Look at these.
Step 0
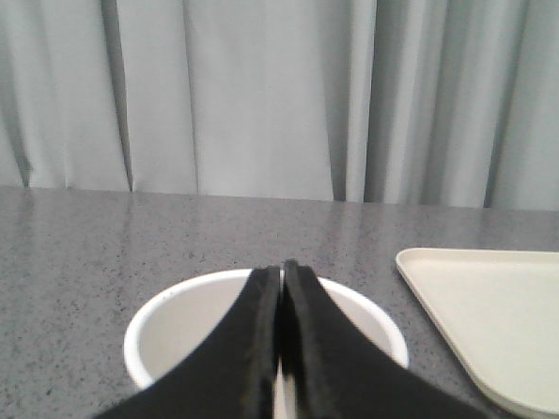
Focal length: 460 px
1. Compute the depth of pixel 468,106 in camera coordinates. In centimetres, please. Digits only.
62.8
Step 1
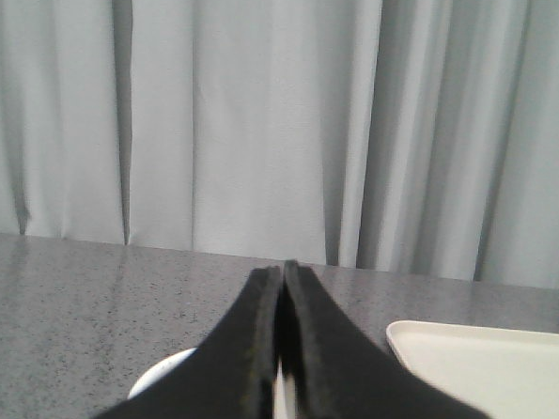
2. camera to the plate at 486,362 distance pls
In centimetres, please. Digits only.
41.3
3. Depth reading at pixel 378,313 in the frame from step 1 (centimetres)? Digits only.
50.3
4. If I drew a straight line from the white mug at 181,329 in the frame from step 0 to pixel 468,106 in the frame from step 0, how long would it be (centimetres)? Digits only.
56.4
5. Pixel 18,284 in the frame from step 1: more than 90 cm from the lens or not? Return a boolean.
False
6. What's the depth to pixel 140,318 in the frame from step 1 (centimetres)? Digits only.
42.8
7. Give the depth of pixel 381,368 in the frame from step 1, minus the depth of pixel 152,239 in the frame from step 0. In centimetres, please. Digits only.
-40.5
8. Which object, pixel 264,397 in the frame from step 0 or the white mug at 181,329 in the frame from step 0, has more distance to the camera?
white mug at 181,329 in the frame from step 0
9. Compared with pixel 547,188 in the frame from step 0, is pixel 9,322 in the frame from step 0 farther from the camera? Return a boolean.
False
